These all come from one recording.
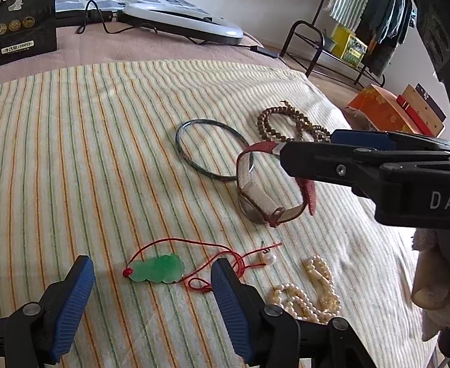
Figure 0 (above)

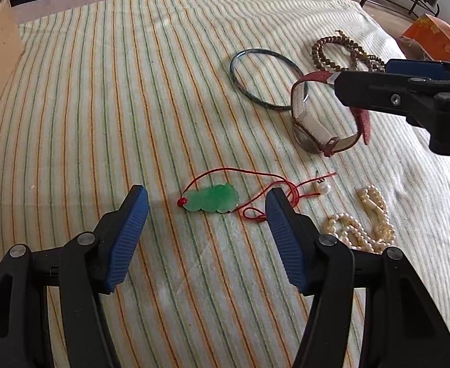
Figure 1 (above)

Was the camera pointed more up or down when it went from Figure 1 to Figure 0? Up.
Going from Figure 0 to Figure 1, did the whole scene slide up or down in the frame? Up.
